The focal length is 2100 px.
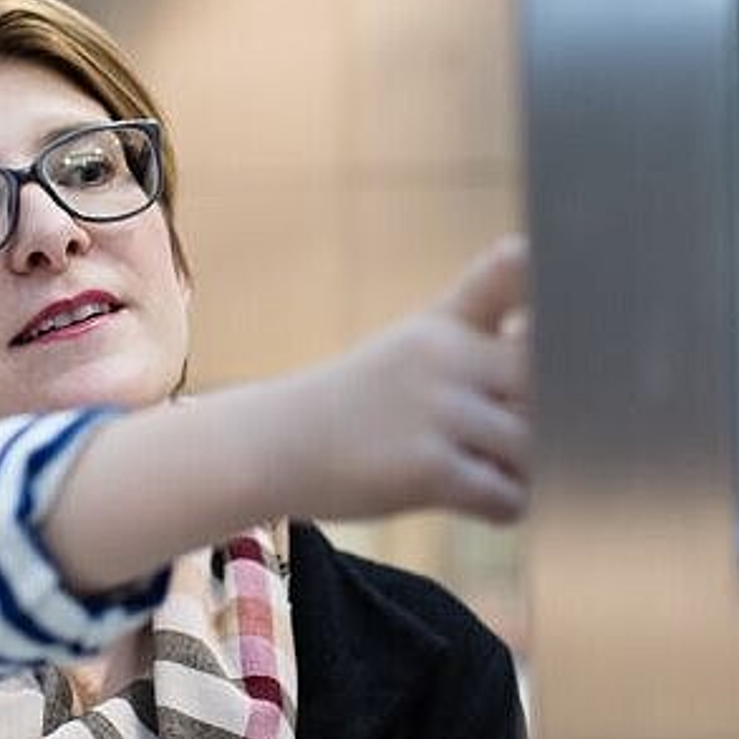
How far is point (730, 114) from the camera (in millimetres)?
635

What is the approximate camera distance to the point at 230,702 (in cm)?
117

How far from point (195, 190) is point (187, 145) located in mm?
162

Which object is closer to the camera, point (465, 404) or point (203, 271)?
point (465, 404)

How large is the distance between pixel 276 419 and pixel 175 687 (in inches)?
22.2

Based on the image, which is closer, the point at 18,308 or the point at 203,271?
the point at 18,308

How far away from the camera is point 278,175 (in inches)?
287

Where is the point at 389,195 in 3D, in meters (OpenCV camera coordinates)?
(0.07, -0.60, 7.24)

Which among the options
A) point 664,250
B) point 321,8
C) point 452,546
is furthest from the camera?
point 321,8

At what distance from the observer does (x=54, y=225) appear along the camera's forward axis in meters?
1.20

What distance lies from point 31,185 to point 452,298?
62 centimetres

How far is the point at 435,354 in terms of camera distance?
63 centimetres

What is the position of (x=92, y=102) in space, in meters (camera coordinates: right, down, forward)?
(-0.17, -0.17, 1.31)

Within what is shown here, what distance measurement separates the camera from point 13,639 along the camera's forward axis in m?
0.66

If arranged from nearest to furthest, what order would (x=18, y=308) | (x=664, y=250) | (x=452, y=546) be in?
(x=664, y=250) → (x=18, y=308) → (x=452, y=546)

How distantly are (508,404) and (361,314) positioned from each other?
6.54 meters

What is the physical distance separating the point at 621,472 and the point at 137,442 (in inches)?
5.9

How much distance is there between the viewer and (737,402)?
630mm

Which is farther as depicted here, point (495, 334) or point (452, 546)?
point (452, 546)

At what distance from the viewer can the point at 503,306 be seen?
641 millimetres

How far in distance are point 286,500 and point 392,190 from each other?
6.64m

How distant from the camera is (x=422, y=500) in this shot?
64 cm

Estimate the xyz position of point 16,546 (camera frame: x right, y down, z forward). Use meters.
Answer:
(-0.11, 0.06, 0.65)
